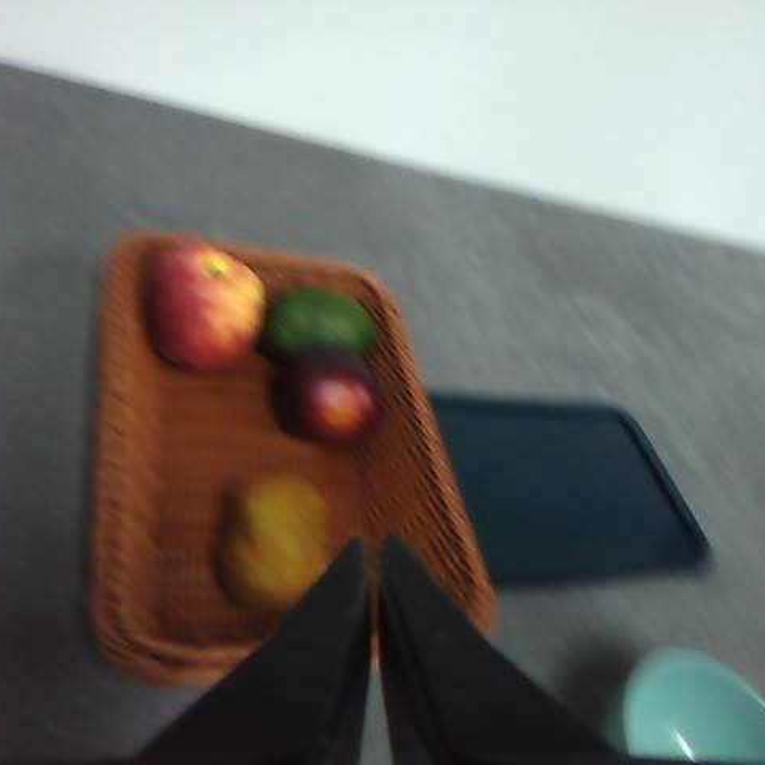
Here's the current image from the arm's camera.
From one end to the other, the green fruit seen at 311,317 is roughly 69 mm.
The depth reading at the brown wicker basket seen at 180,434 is 436 mm.
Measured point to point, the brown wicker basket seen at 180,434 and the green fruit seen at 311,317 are 112 mm apart.
